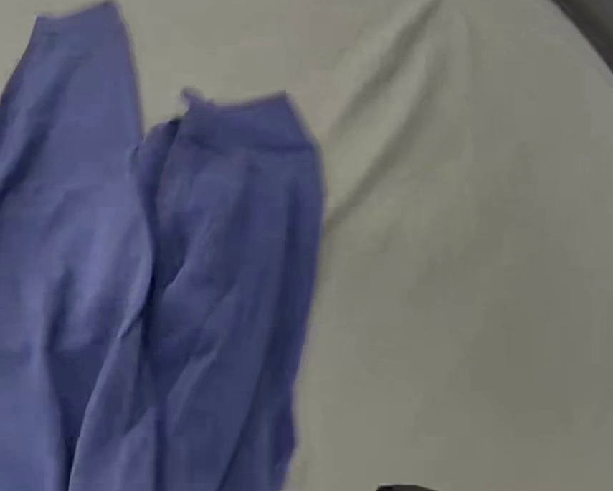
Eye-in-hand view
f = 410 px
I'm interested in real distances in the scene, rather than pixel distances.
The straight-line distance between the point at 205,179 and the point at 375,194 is 10.8 cm.
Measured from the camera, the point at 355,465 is 17.7 cm away.
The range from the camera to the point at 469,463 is 19.0 cm.
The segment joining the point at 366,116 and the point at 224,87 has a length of 11.0 cm.
